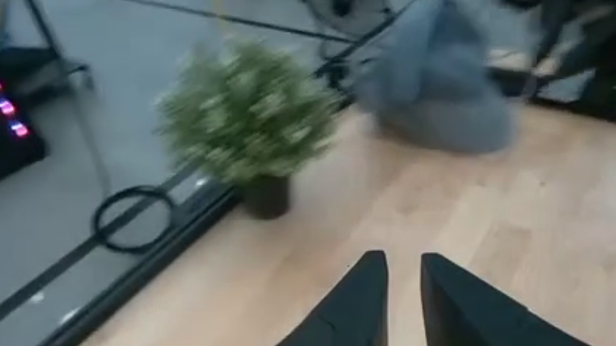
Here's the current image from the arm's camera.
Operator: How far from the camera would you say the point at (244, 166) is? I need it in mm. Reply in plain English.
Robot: Estimated at 482 millimetres.
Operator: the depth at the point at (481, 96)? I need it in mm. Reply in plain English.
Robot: It's about 632 millimetres away.
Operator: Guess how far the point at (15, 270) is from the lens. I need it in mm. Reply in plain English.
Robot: 1852 millimetres, roughly.
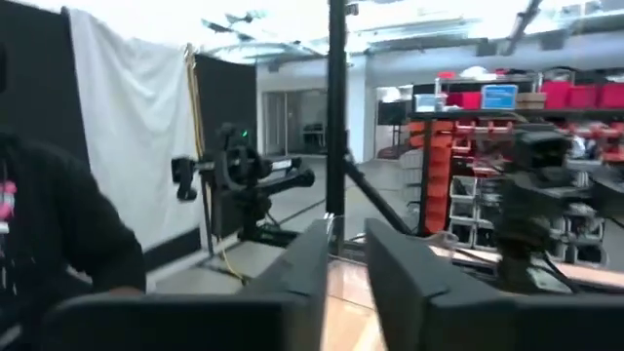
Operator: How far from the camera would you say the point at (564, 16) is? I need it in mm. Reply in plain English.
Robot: Estimated at 3815 millimetres.
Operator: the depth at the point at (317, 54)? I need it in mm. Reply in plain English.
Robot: It's about 4762 millimetres away.
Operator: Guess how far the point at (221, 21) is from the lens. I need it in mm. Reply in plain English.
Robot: 4016 millimetres, roughly.
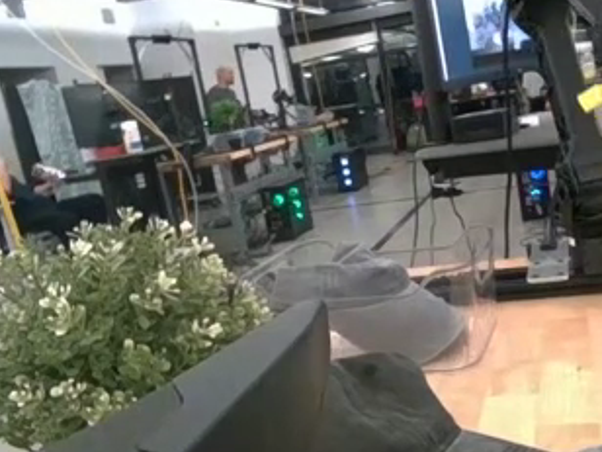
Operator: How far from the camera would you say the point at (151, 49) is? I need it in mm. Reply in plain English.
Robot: Estimated at 5181 millimetres.
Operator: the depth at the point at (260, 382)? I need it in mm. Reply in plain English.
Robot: It's about 79 millimetres away.
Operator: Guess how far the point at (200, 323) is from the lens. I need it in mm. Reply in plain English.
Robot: 419 millimetres, roughly.
